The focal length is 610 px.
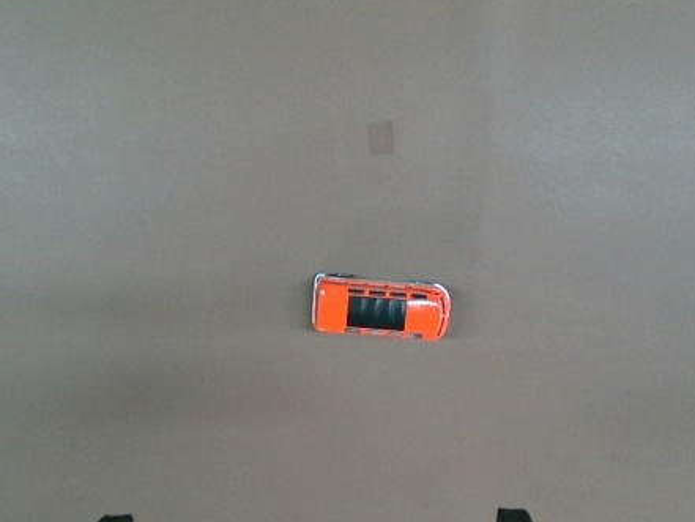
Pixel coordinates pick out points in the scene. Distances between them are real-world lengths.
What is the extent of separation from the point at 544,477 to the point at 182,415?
0.363 meters

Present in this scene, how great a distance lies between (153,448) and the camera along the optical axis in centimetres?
59.7

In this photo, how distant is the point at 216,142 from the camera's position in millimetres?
570

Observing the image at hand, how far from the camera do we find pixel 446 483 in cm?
59.4

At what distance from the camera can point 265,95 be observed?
0.565 m

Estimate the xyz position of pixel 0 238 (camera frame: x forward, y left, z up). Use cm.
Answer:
(58.2, 32.8, 2.0)

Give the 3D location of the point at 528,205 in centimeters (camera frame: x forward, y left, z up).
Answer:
(56.8, -16.9, 5.1)

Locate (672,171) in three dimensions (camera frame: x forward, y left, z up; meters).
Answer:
(0.562, -0.301, 0.083)

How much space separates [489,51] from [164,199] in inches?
12.85

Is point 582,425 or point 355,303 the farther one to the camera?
point 582,425

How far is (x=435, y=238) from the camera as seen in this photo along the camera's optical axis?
57.3cm

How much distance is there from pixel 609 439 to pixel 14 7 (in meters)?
0.688

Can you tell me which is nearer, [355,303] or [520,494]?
[355,303]

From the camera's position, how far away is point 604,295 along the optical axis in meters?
0.574

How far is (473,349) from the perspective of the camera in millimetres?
582

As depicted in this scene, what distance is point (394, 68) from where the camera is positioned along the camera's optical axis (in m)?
0.560

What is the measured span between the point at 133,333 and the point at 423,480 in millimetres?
318

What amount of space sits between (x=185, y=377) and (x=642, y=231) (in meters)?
0.457

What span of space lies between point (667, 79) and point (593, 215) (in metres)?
0.137

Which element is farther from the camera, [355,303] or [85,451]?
[85,451]

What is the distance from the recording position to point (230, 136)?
56.9 centimetres
